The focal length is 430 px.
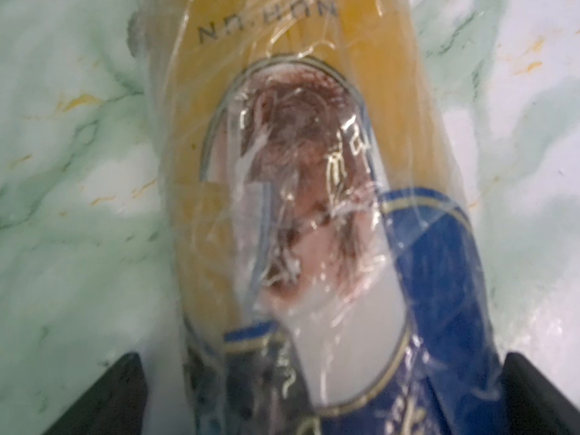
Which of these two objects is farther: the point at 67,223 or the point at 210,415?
the point at 67,223

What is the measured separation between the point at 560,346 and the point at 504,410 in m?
0.038

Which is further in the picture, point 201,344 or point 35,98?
point 35,98

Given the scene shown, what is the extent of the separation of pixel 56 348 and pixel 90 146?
1.74 inches

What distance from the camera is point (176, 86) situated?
0.272 feet

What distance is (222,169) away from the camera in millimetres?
79

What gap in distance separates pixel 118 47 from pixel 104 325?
0.211ft

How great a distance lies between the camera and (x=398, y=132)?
0.079 metres

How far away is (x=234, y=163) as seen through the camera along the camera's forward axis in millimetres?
78

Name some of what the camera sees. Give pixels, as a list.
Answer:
- clear spaghetti bag (276, 6)

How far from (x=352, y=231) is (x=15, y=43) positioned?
0.100 meters

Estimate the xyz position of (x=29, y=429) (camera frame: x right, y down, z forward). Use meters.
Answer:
(-0.057, 0.042, 0.110)

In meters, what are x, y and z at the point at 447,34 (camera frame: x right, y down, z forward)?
(0.043, -0.047, 0.109)

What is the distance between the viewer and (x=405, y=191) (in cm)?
7.8

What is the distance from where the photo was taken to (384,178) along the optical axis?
0.077 metres

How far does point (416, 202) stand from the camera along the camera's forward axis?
3.09 inches

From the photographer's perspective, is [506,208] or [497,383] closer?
[497,383]

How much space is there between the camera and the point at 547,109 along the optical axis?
109 millimetres
